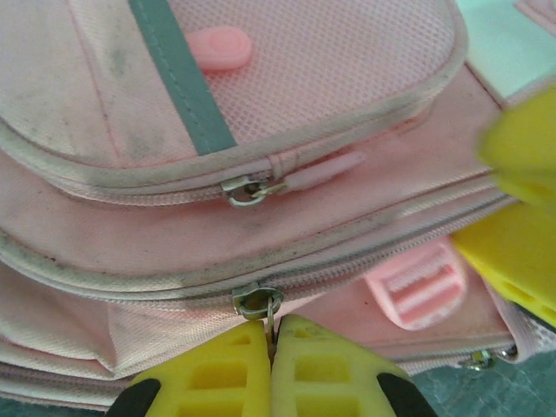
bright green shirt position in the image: Not in frame
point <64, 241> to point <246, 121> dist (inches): 2
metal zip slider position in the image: <258, 301>
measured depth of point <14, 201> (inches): 4
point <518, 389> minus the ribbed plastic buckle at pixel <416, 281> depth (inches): 2
